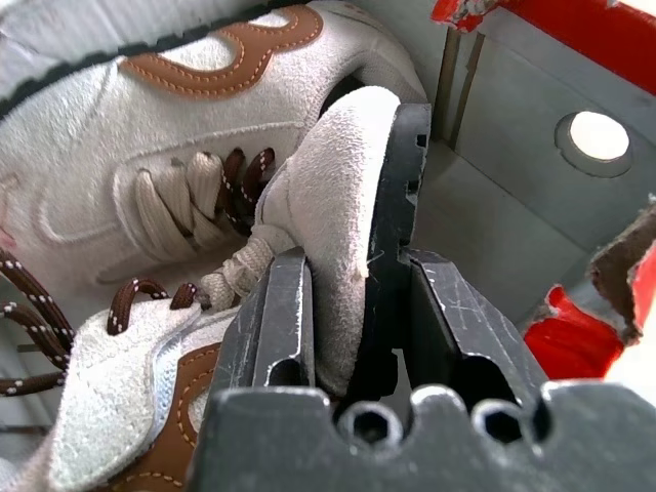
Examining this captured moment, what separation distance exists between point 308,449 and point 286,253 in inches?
2.02

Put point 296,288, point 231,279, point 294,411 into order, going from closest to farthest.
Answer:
1. point 294,411
2. point 296,288
3. point 231,279

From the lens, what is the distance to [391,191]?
0.285 feet

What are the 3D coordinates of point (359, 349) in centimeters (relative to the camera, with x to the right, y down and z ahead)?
(0.7, 2.1, 8.3)

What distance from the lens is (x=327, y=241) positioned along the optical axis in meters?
0.086

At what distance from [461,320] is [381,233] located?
0.025m

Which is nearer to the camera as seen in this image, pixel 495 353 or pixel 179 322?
pixel 495 353

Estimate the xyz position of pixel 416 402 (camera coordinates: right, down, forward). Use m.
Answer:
(0.013, 0.022, 0.057)

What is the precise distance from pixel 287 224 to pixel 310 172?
0.051 ft

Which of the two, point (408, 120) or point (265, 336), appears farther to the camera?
point (408, 120)

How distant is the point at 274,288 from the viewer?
0.078m

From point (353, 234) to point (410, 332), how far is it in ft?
0.075

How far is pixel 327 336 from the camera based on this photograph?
0.084m

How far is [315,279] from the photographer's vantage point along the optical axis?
8.8 cm

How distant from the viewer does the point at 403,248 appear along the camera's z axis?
0.288 ft

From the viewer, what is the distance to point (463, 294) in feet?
0.249

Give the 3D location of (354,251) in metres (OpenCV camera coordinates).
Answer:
(0.006, 0.001, 0.083)

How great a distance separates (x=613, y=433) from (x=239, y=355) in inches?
2.04

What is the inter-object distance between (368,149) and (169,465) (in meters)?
0.076

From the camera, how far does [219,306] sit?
0.352 ft

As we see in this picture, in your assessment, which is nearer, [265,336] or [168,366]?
[265,336]

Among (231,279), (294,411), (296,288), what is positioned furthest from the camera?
(231,279)

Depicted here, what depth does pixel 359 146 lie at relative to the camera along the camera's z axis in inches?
3.42
